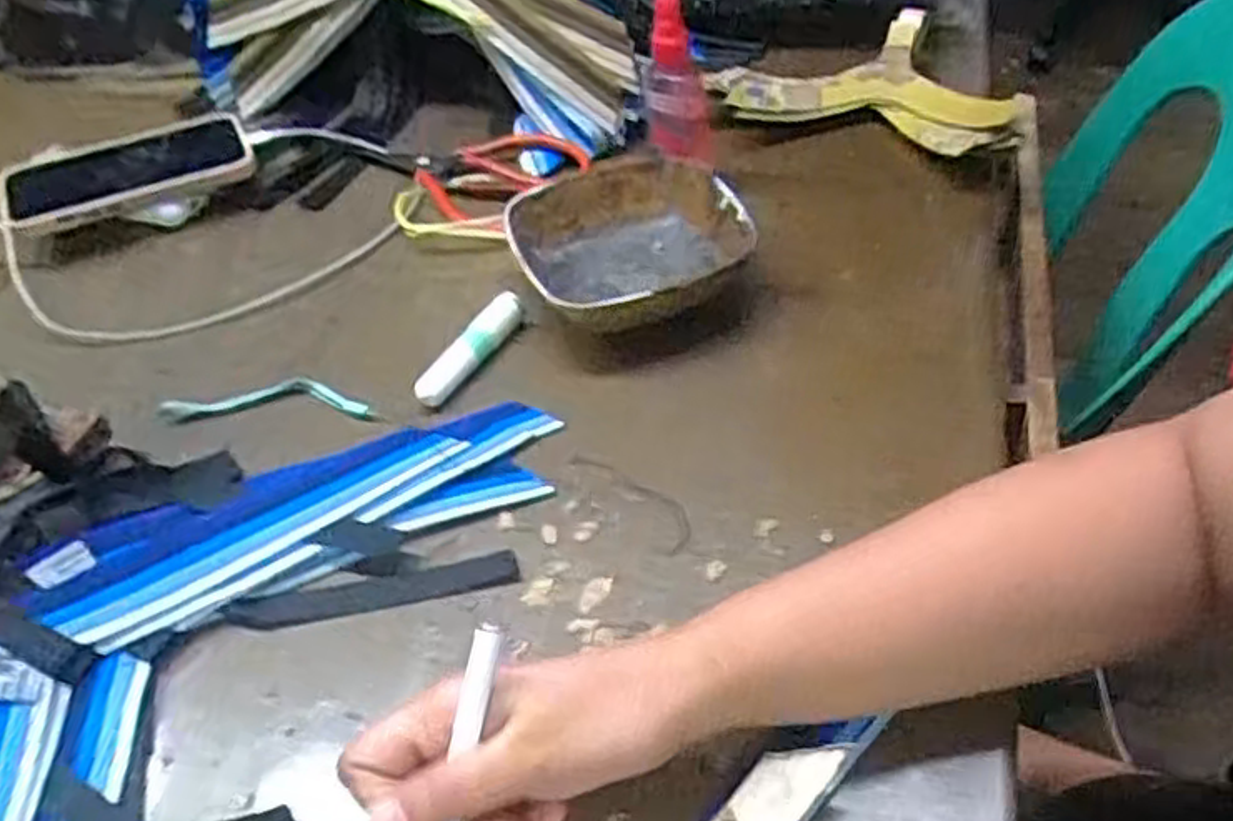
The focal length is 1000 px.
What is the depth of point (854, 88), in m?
0.646
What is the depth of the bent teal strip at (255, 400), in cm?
54.0
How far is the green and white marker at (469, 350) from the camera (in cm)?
54.7
